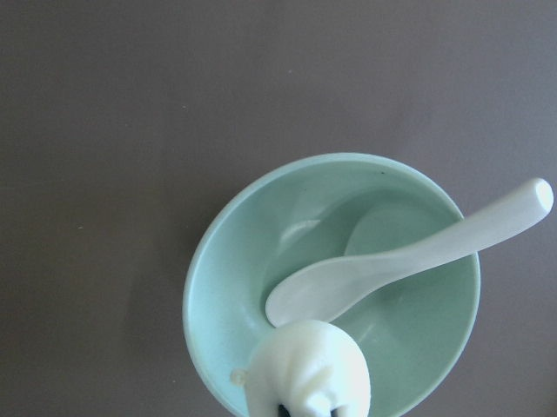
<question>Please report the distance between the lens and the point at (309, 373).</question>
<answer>0.124 m</answer>
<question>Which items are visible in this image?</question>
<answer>A pale green bowl, a white spoon and a rounded whitish object at the bottom edge are visible on a dark surface.</answer>
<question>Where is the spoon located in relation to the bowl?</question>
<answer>Resting in the bowl, handle over the rim</answer>
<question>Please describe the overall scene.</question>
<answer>The image offers a view from above of a round, pale green bowl on a plain, dark surface. A white spoon lies in the bowl with its handle extending past the rim towards the right. A rounded, whitish object, possibly part of the gripper, covers part of the bowl at the bottom of the view.</answer>
